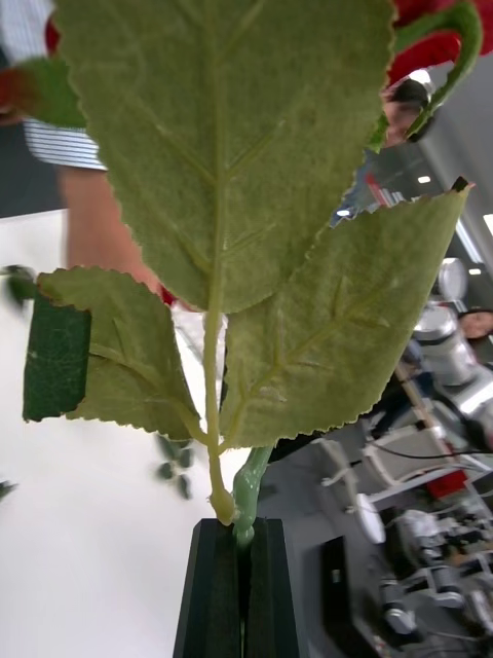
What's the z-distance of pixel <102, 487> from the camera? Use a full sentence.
In camera coordinates, pixel <102, 487> has a depth of 0.561 meters.
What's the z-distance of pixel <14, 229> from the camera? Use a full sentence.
In camera coordinates, pixel <14, 229> has a depth of 0.685 meters.
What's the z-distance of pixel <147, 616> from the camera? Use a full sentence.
In camera coordinates, pixel <147, 616> has a depth of 0.516 meters.
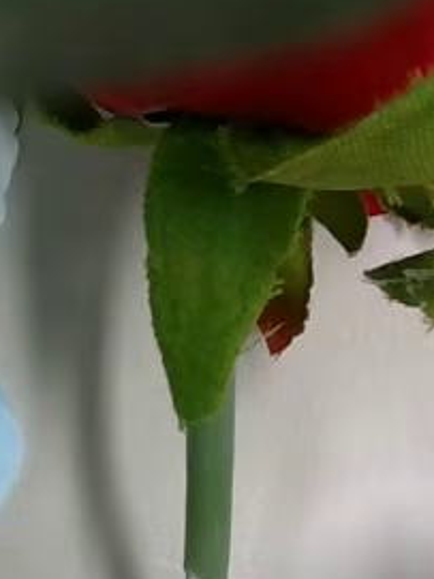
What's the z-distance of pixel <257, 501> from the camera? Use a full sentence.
In camera coordinates, pixel <257, 501> has a depth of 0.118 meters.
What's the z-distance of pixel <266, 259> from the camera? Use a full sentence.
In camera coordinates, pixel <266, 259> has a depth of 0.083 meters.
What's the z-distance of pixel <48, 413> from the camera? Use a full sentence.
In camera coordinates, pixel <48, 413> has a depth of 0.113 meters.
